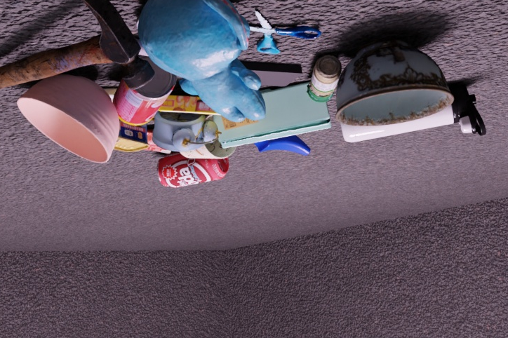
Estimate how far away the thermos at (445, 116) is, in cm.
111.8
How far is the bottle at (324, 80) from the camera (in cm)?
95.5
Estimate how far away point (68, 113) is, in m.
0.862
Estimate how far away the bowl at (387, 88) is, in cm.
89.6
